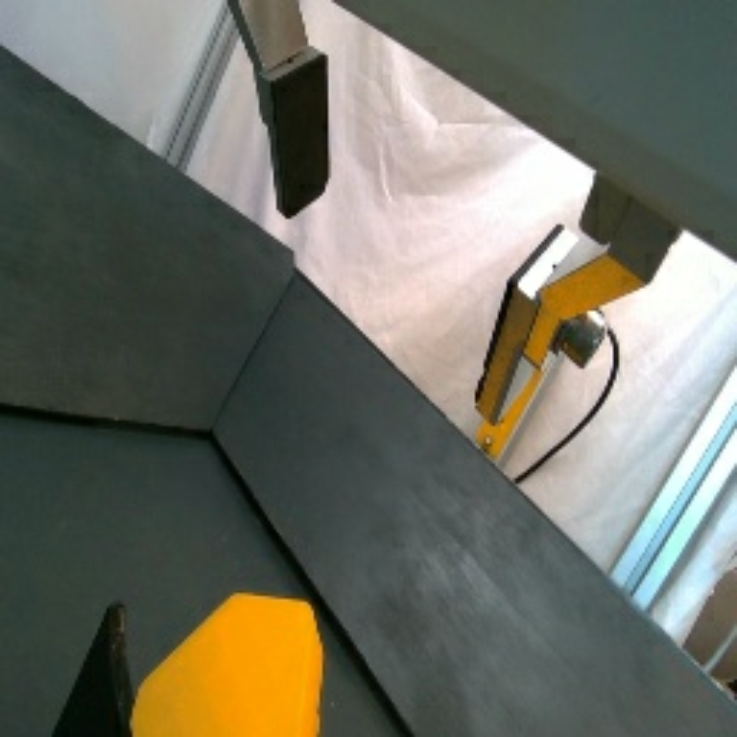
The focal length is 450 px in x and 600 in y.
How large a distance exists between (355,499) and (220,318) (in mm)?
213

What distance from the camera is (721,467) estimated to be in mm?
425

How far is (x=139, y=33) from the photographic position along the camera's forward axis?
2.740 ft

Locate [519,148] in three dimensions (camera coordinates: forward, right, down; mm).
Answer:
(619, 221, -232)

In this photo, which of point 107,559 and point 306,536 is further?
point 306,536

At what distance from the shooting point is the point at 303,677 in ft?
0.515

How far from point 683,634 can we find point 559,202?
37.9cm

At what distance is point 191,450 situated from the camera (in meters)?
0.443

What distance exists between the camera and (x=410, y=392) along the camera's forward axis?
50.8 cm

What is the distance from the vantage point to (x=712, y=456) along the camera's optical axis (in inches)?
17.15

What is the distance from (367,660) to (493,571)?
5.01 inches

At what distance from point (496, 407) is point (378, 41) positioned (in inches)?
29.83

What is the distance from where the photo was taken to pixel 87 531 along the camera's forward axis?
0.960ft

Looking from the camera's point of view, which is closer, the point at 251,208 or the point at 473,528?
the point at 473,528

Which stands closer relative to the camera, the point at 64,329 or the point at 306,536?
the point at 64,329

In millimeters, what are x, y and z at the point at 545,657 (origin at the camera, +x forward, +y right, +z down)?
(362, 150, 174)

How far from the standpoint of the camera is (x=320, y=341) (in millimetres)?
547

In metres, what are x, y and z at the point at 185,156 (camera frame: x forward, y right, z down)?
(0.908, -0.353, -0.327)

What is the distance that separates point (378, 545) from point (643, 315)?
356 millimetres

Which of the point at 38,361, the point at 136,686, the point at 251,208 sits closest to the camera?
the point at 136,686

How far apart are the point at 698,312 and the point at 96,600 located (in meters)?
0.575

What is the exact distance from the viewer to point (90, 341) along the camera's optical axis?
37.2 cm

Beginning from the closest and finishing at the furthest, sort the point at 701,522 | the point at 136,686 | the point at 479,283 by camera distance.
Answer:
the point at 136,686, the point at 701,522, the point at 479,283
